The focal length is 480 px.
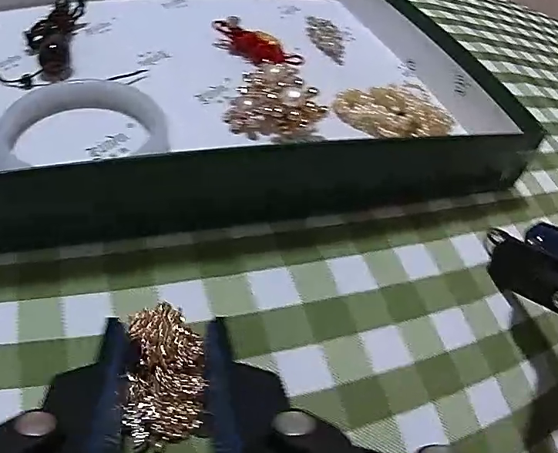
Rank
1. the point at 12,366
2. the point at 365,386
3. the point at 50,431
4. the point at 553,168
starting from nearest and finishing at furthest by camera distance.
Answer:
the point at 50,431, the point at 12,366, the point at 365,386, the point at 553,168

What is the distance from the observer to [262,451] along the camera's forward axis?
0.077 meters

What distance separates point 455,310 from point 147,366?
0.106m

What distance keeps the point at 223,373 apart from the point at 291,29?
0.769ft

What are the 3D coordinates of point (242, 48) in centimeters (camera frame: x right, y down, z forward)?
(-1.6, -9.3, 23.8)

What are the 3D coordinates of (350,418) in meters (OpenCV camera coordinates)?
(0.022, 0.053, 0.125)

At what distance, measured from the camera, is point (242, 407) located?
8.8cm

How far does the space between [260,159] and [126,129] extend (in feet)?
0.244

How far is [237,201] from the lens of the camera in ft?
0.498

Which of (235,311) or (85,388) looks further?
(235,311)

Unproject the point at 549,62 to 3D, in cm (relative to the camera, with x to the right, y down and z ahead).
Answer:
(26.5, -14.7, 37.8)

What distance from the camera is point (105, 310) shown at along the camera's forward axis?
0.429 feet

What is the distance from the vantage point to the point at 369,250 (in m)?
0.169

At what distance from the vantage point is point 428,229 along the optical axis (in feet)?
0.601

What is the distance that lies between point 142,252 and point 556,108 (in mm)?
314

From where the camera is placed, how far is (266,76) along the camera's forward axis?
20.1 centimetres

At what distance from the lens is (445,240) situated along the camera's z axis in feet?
0.595

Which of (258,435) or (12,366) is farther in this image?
(12,366)

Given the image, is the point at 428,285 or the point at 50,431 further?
the point at 428,285

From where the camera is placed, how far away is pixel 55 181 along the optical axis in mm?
117

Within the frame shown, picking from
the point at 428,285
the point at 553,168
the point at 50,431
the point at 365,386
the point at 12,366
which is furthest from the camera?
the point at 553,168

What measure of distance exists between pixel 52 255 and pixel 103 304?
0.083 ft

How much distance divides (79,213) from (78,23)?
16.7cm
